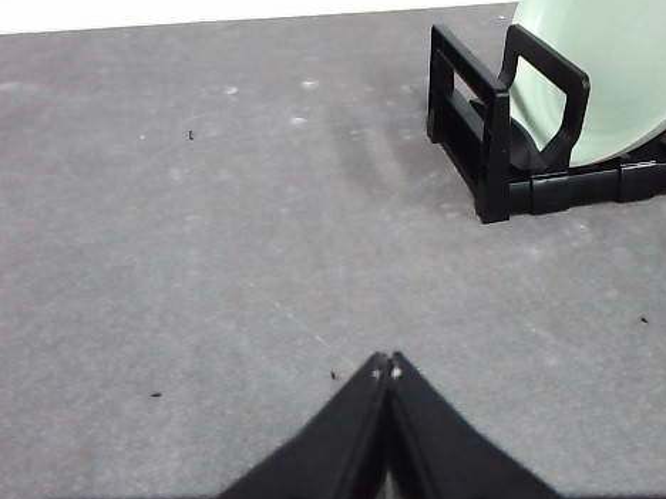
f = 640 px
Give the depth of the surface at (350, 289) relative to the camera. 12.5 in, roughly.
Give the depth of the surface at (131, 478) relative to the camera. 9.4 in, roughly.
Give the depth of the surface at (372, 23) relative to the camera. 26.3 in, roughly.
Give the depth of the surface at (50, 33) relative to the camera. 26.3 in, roughly.
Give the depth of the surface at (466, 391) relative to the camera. 10.3 in, roughly.
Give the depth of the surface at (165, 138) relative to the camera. 18.3 in, roughly.
